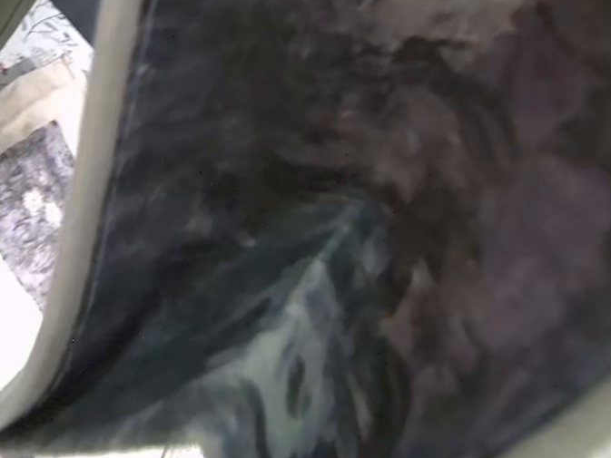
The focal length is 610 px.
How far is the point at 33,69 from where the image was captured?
1.999ft

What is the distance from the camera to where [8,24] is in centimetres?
45.4

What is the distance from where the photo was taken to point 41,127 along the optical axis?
1.884 ft

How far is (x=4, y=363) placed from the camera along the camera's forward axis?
0.41 m

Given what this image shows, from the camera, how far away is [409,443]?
10.7cm
